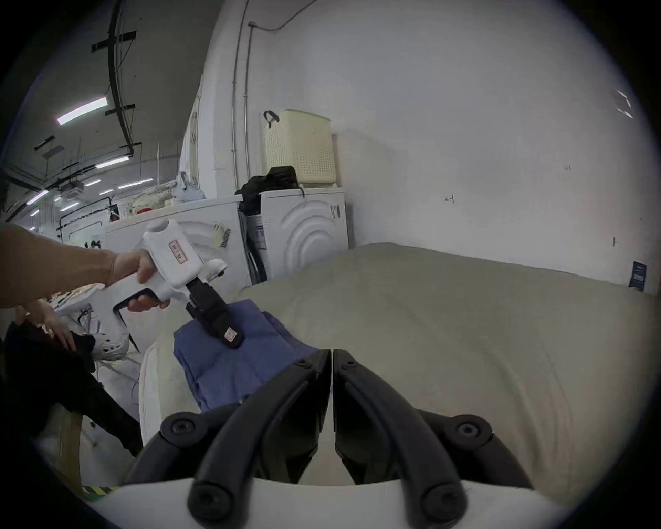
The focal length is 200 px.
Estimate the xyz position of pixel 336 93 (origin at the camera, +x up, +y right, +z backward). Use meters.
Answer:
(1.205, 0.043, -1.026)

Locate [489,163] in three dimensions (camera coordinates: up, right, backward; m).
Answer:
(0.459, 0.718, -0.616)

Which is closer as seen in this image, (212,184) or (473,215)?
(473,215)

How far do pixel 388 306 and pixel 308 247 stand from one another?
2.007ft

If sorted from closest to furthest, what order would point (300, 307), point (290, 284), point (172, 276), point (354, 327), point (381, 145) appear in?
point (172, 276) → point (354, 327) → point (300, 307) → point (290, 284) → point (381, 145)

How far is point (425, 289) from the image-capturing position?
497 millimetres

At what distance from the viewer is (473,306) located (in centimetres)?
37.5

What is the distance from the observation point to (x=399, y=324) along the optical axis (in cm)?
36.3

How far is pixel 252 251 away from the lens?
33.23 inches

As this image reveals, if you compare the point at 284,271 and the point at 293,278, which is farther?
the point at 284,271

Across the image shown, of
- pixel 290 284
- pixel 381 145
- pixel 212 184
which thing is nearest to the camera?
pixel 290 284

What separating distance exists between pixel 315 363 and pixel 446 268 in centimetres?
69.1

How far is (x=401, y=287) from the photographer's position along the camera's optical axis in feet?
1.725

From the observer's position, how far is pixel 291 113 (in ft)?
2.798

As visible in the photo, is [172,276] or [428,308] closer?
[172,276]

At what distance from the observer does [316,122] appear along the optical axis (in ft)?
3.242

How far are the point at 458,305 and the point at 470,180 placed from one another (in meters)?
0.684

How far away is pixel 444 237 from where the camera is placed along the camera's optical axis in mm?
888

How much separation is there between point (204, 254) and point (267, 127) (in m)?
0.878

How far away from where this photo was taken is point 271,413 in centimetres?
4.9

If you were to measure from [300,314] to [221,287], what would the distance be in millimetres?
416

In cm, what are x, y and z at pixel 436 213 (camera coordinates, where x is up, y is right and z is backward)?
(26.4, 53.9, -88.7)

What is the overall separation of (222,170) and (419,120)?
4.740 ft
